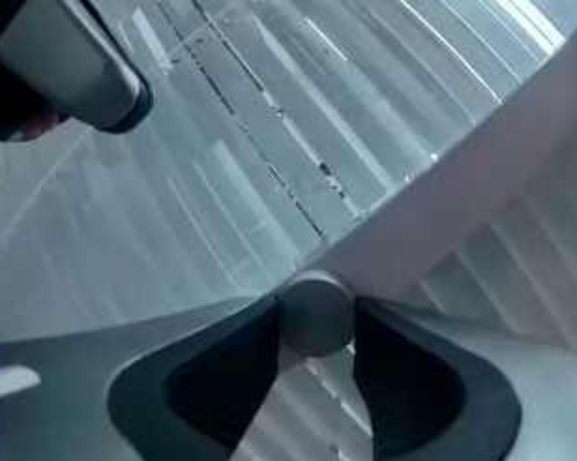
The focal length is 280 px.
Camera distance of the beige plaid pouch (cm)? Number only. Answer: Not in this picture.
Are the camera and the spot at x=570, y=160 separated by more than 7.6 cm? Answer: Yep.
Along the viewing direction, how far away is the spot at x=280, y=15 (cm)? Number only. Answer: 14.4
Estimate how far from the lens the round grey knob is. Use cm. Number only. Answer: 11.0
